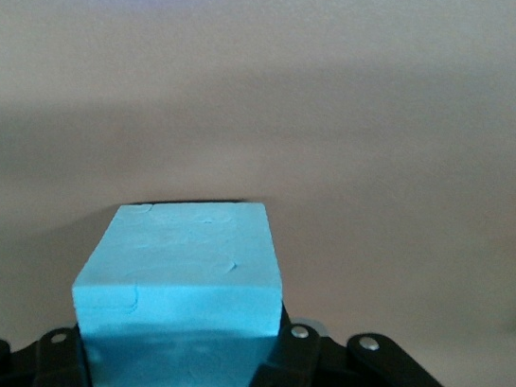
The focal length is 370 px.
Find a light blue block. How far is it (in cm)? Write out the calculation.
Position in the image: (178, 290)
Opposite edges: (73, 294), (281, 294)
Apparent size = 281 - 73 = 208 px
Actual size ~ 6.0 cm
Depth = focal length * actual size / apparent size = 370 * 6.0 / 208 = 10.7 cm
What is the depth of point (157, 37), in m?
0.143
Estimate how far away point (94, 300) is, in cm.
10.5
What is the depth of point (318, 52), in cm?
14.8
